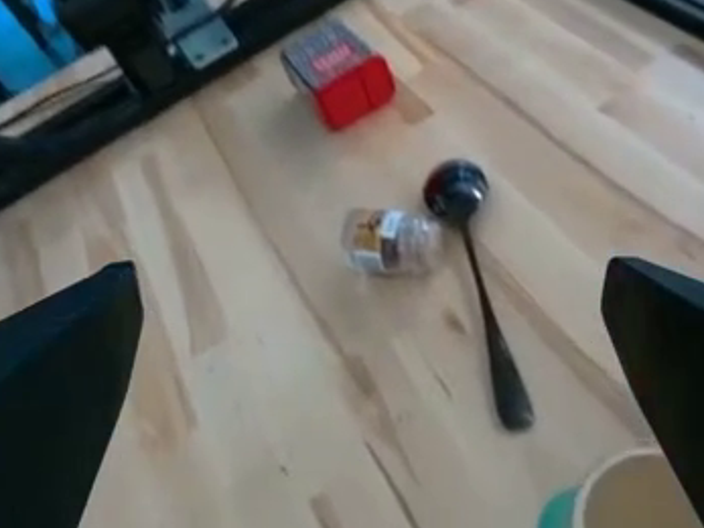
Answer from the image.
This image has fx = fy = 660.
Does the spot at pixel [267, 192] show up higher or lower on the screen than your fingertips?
In the photo, the spot at pixel [267, 192] appears higher than the fingertips.
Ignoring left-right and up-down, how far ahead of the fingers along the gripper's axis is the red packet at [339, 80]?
It's 425 mm.
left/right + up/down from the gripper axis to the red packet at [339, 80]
Shift 2 mm to the left and 51 mm down.
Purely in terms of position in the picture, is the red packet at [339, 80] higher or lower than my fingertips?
The red packet at [339, 80] is higher in the picture.
